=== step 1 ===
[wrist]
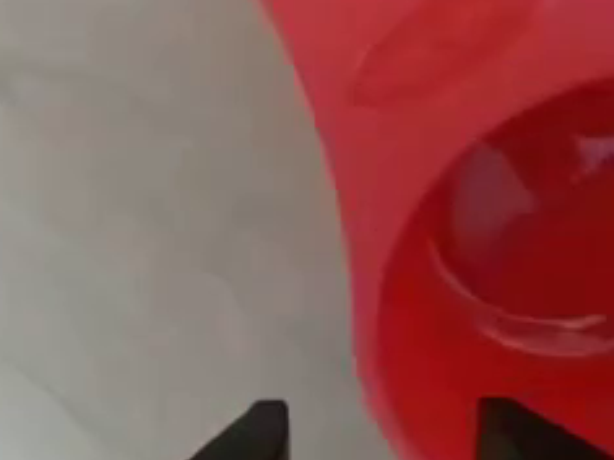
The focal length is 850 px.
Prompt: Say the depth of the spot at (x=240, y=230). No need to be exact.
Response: 6 inches

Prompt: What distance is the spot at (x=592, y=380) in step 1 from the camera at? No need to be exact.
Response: 6 inches

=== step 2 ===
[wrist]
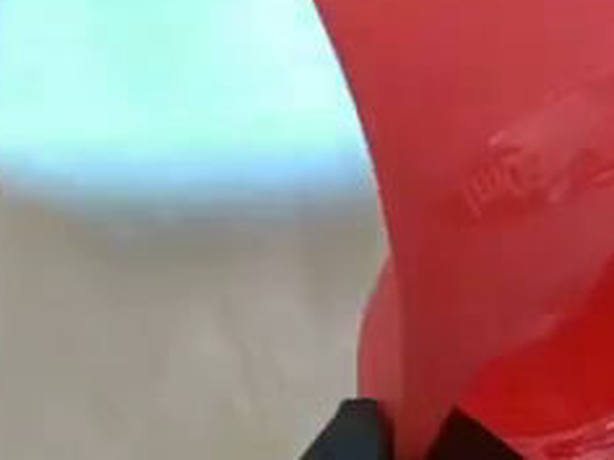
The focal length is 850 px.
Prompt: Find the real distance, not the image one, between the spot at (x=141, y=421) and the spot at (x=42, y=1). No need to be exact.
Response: 6 inches

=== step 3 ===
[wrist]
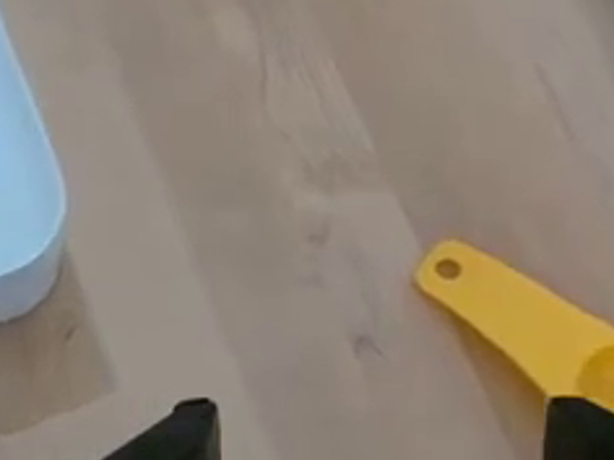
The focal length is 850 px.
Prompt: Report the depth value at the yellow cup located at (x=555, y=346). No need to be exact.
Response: 13 inches

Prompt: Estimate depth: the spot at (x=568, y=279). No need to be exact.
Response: 15 inches

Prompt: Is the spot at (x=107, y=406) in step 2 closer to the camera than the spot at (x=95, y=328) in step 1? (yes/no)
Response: No

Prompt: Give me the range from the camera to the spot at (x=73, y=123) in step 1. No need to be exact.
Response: 6 inches

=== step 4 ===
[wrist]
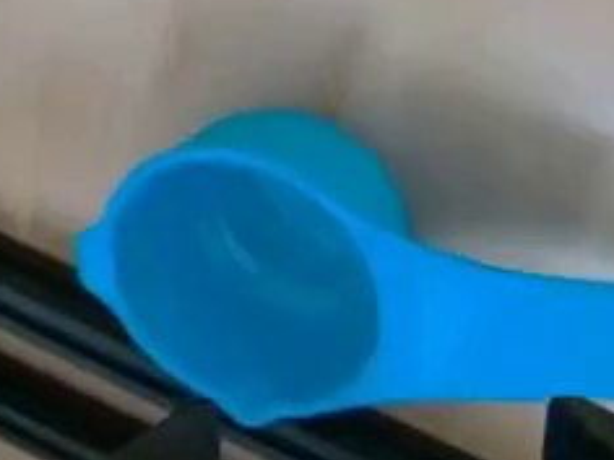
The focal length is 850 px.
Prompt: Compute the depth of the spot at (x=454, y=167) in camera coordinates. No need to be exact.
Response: 8 inches

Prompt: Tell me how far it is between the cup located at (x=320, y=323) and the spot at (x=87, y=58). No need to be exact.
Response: 4 inches

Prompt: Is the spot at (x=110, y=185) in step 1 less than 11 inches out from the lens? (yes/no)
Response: Yes

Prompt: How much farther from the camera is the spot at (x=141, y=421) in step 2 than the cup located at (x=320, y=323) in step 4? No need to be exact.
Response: 2 inches

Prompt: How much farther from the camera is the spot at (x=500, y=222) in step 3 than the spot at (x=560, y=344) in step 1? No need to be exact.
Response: 9 inches

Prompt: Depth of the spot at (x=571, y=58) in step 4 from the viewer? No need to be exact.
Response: 7 inches

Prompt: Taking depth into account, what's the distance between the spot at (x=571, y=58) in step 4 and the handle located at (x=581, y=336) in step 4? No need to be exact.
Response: 2 inches

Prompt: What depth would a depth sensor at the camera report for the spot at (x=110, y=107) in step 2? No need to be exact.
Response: 11 inches

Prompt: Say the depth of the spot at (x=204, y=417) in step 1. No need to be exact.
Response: 7 inches

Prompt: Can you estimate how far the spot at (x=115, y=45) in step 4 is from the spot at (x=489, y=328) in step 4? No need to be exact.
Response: 5 inches

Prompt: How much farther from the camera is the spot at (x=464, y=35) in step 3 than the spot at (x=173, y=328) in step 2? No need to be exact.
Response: 6 inches

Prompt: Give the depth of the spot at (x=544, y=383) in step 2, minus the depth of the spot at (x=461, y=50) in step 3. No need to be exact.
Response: -11 inches

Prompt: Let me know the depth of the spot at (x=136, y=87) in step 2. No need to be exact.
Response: 11 inches

